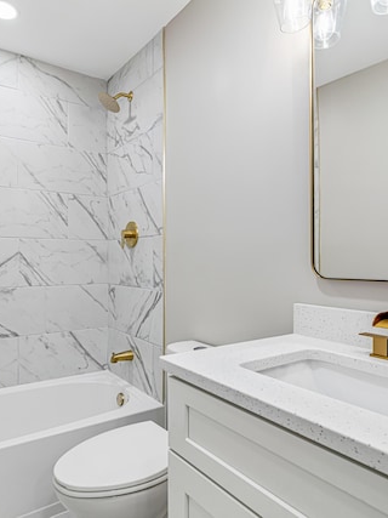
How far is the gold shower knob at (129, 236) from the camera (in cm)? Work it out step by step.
Edges: (130, 221), (130, 248)
Actual span: about 17.3 cm
Span in the image = 248 - 221 = 27 px
Focal length: about 370 px
Distance from the camera = focal length * actual span / span in the image = 370 * 17.3 / 27 = 237.1 cm
